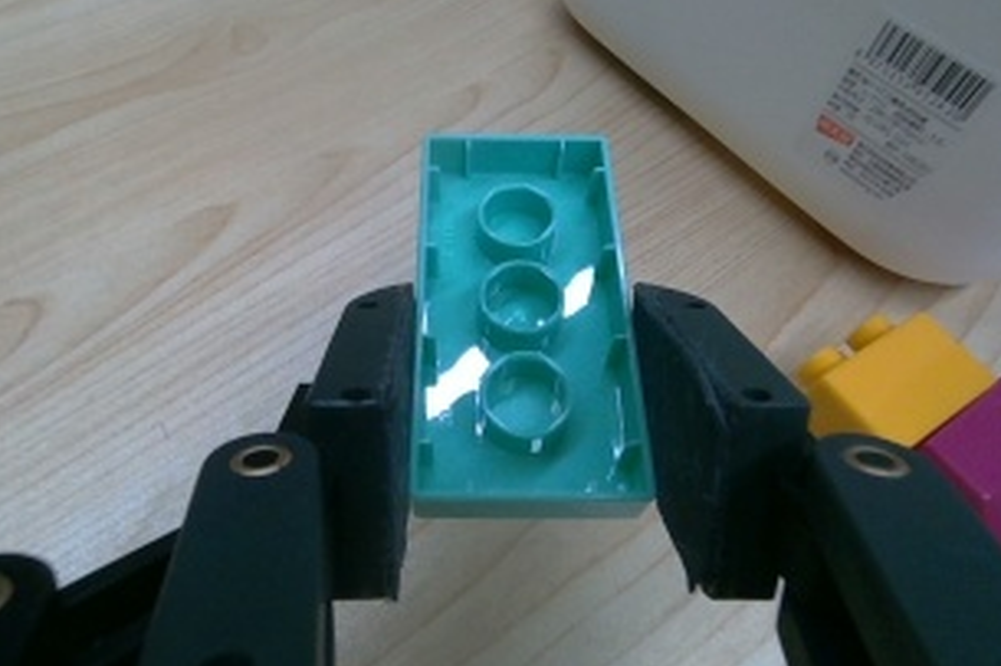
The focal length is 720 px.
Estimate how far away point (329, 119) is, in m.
0.206
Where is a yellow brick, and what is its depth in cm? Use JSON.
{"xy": [891, 385], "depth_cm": 13.6}
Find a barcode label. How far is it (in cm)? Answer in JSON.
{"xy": [937, 77], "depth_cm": 14.2}
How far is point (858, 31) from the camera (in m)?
0.150
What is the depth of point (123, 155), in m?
0.192
